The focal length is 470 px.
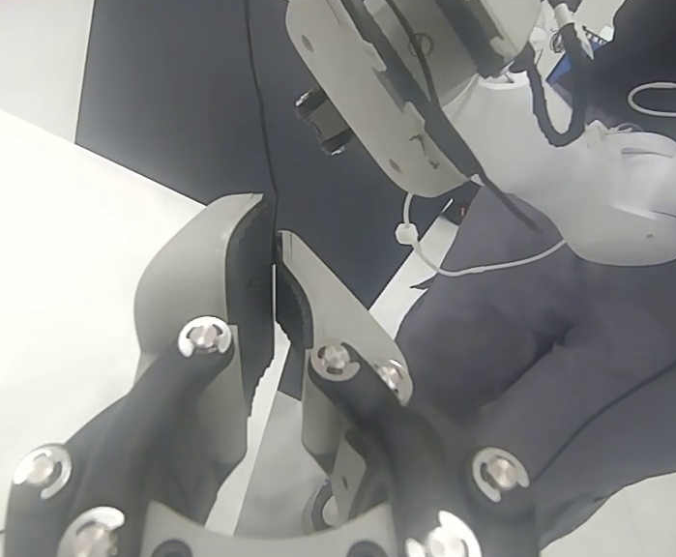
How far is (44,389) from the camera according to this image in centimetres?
36.3

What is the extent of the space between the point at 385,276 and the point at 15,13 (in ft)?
8.39

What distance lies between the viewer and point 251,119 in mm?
811

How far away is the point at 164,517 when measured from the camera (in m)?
0.06

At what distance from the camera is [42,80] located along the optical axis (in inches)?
72.41

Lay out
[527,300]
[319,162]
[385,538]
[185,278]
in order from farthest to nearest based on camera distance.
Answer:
[319,162]
[527,300]
[185,278]
[385,538]

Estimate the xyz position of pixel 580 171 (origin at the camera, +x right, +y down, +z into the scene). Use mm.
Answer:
(189, -84, 379)

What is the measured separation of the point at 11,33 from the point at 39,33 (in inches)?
5.78

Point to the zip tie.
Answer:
(250, 52)

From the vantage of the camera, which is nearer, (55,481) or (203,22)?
(55,481)

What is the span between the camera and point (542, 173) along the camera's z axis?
0.37 m

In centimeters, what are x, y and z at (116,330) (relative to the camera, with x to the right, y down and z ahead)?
(-21.6, 5.2, 43.4)

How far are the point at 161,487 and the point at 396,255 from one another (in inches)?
35.02

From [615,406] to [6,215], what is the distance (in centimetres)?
71.5

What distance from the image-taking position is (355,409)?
8.4 cm

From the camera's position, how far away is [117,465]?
0.218 feet

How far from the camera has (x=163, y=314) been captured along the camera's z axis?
0.09 metres

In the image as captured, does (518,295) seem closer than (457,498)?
No
